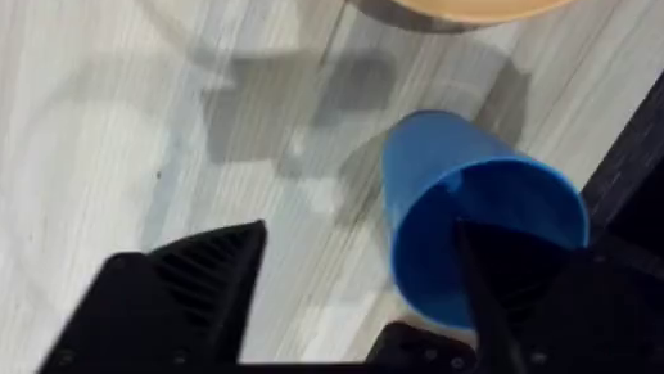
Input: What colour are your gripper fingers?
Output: Black
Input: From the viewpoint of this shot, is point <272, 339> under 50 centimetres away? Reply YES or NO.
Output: YES
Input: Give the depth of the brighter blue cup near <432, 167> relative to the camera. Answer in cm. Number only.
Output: 16.8
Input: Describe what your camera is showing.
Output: My black gripper is reaching around a blue cup on a pale, wood-grained surface, with part of an orange-yellow object at the top edge.
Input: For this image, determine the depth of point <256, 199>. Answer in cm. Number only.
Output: 27.1
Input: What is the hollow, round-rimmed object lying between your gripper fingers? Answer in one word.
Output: Cup
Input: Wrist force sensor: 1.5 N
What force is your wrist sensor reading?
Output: 1.5 N
